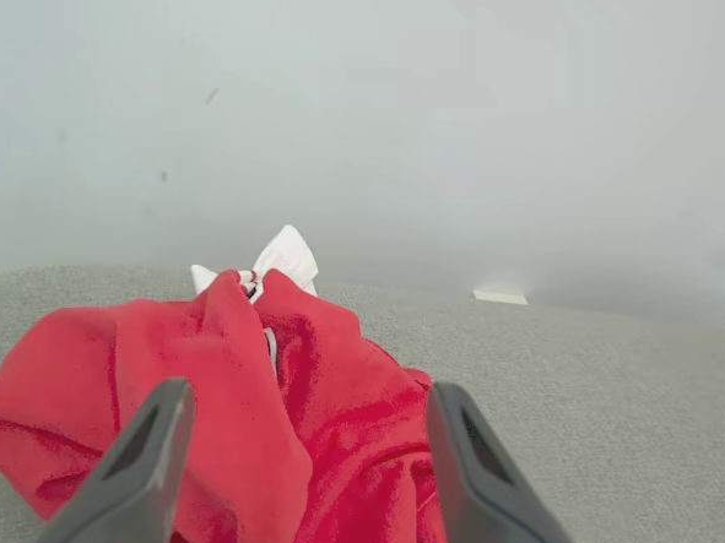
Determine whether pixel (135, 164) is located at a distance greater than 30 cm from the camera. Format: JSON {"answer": true}
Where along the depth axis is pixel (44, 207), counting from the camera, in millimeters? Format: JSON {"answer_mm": 545}
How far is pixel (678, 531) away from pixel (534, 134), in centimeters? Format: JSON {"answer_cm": 37.4}
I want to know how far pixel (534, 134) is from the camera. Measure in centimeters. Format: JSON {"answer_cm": 57.6}
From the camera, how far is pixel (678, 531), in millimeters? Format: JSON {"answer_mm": 304}
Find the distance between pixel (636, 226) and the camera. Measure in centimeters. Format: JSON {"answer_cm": 67.2}
